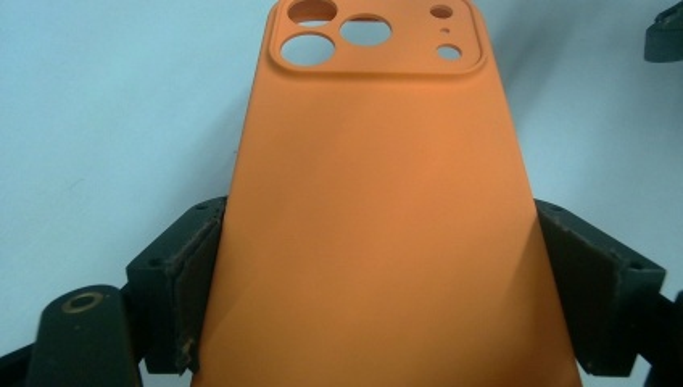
- the white table at pixel (97, 121) depth from viewpoint (millimetres): 185
- viewer distance to the orange phone case at pixel (379, 216) (millimetres): 74
- spatial distance the orange phone case at pixel (379, 216) to the white table at pixel (97, 121) (millimetres): 182
